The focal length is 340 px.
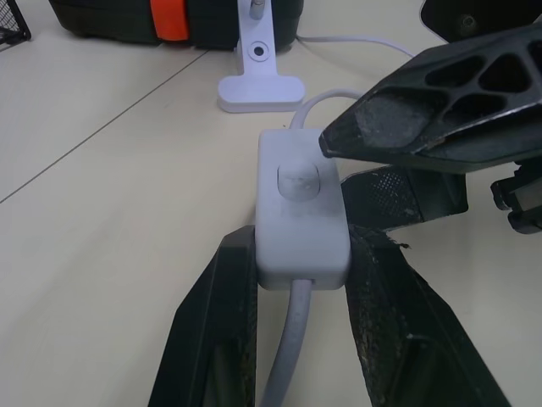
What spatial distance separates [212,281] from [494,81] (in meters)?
0.069

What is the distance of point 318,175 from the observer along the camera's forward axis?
0.094 meters

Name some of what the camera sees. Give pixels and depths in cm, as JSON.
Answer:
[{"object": "small white switch", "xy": [298, 211], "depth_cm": 8.7}]

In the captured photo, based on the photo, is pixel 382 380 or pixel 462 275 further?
pixel 462 275

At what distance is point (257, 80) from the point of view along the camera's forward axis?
27.4 cm

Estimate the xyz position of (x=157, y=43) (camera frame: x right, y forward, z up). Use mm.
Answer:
(-114, 330, 161)

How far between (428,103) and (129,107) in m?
0.261

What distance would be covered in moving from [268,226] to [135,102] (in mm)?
242

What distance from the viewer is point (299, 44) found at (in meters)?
0.354

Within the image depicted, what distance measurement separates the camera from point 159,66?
0.314 metres

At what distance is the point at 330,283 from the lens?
0.084 metres

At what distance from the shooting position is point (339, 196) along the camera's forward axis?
3.50 inches

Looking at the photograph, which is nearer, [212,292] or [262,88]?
[212,292]

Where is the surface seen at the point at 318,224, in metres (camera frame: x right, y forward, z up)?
(0.012, 0.084, -0.005)

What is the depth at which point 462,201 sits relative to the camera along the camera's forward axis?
0.140 meters

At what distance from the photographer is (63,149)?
23.6cm

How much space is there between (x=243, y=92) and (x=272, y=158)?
18.7cm
